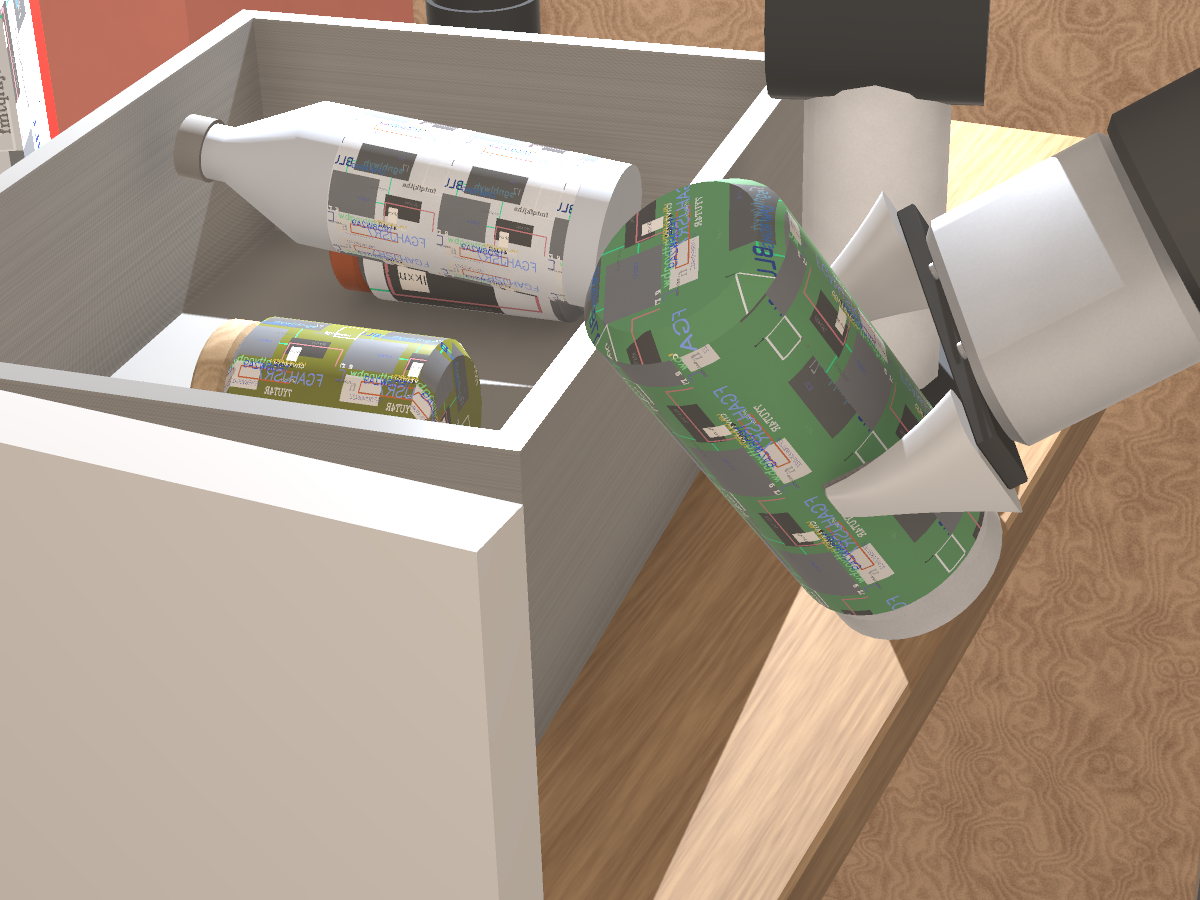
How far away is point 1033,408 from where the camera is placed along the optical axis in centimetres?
59.1

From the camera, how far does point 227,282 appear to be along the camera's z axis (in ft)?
3.733

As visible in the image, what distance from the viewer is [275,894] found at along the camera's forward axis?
51.2 centimetres

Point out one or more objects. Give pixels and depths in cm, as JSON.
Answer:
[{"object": "bottle", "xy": [422, 194], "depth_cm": 99.0}]

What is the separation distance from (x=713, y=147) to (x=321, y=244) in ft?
0.657

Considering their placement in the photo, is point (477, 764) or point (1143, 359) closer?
point (477, 764)

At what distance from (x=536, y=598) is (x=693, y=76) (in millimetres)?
388

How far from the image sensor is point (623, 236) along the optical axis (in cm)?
61.0

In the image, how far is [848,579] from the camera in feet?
2.120

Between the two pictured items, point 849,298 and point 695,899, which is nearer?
point 849,298

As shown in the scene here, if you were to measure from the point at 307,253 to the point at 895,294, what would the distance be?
0.566 m

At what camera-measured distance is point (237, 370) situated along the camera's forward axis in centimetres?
90.9

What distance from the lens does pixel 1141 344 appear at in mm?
580

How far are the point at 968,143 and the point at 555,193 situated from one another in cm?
38.8

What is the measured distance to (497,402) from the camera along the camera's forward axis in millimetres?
1015

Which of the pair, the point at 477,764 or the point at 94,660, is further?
the point at 94,660

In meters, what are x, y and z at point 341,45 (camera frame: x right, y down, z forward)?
(-0.130, -0.204, 1.129)

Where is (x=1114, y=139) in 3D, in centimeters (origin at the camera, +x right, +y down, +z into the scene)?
(13.6, -8.2, 59.3)
